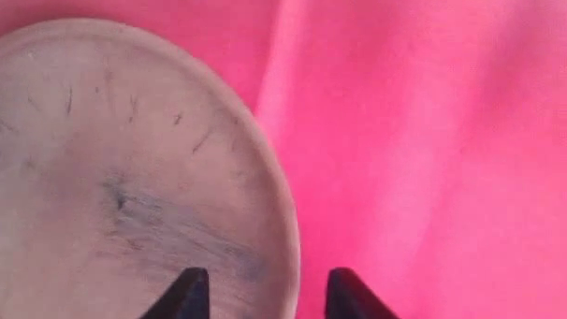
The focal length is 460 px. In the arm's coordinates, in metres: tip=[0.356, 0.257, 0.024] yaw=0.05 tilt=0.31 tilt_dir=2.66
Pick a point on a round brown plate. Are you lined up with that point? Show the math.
Round brown plate: pixel (123, 170)
Spot straight below the gripper: (294, 260)
Offset right in the image ~ -0.062 m
Offset up in the image ~ 0.025 m
Image right, in the arm's axes = (cos(yaw), sin(yaw)) = (cos(0.05), sin(0.05)) = (0.999, 0.050)
Image up, in the arm's axes = (-sin(yaw), cos(yaw)) = (-0.050, 0.999)
Move = offset right * image right + offset up * image up = -0.062 * (0.999, 0.050) + 0.025 * (-0.050, 0.999) = (-0.063, 0.022) m
Target = tip + move = (0.356, 0.257) + (-0.063, 0.022) = (0.293, 0.279) m
Distance to move = sqrt((-0.063)**2 + 0.022**2) = 0.067 m
Lined up (within 0.02 m)? 0.067 >= 0.02, so no
